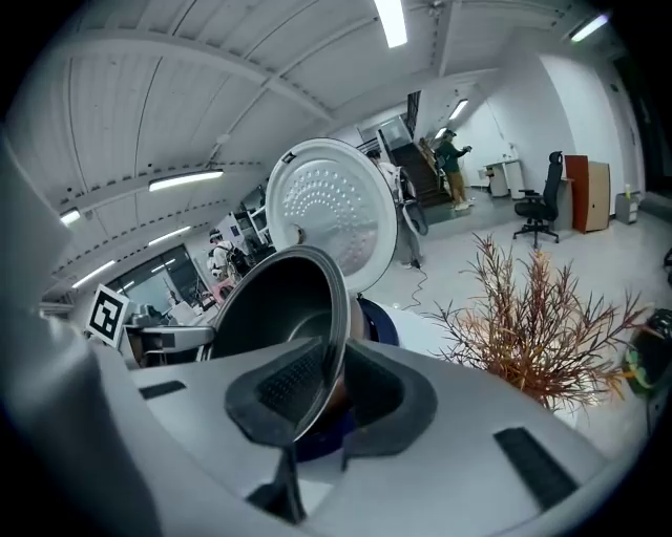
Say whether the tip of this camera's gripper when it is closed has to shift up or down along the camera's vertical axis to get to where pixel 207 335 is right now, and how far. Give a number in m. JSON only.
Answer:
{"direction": "down", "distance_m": 0.044}

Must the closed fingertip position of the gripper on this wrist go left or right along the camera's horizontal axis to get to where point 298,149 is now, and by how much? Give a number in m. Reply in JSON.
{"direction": "left", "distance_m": 0.049}

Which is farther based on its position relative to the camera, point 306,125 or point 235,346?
point 306,125

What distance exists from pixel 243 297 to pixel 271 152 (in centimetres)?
380.3

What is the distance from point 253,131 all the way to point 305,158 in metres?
2.88

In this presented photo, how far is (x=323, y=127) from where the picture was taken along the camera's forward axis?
2342mm

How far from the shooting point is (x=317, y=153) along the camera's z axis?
20.3 centimetres

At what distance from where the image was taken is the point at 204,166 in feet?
6.67

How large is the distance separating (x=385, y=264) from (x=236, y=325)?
0.23m

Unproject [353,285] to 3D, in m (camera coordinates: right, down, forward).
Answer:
(0.031, 0.038, 0.264)

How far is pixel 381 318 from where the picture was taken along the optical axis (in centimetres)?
20.7

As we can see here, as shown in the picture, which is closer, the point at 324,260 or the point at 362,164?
the point at 324,260

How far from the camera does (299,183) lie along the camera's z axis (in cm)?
25.0

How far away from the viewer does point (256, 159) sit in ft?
9.36

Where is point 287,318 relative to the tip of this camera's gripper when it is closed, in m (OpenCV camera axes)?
(-0.051, 0.013, 0.074)

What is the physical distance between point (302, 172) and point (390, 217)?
16.1cm

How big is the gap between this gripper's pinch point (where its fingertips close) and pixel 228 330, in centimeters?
17.5

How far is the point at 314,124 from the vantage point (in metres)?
2.36

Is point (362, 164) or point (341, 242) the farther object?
point (341, 242)

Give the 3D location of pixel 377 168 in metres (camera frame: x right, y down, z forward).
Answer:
(0.050, -0.112, 0.166)

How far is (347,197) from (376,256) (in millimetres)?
95

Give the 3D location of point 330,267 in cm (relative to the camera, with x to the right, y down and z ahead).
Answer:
(-0.4, 0.4, 12.9)

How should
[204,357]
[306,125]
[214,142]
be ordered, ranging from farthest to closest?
[306,125] > [214,142] > [204,357]

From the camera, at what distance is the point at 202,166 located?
199.2 centimetres

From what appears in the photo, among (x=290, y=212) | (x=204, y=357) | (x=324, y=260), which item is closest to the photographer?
(x=324, y=260)

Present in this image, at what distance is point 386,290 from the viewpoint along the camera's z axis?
2.03 metres

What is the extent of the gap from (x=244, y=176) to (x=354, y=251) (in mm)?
4140
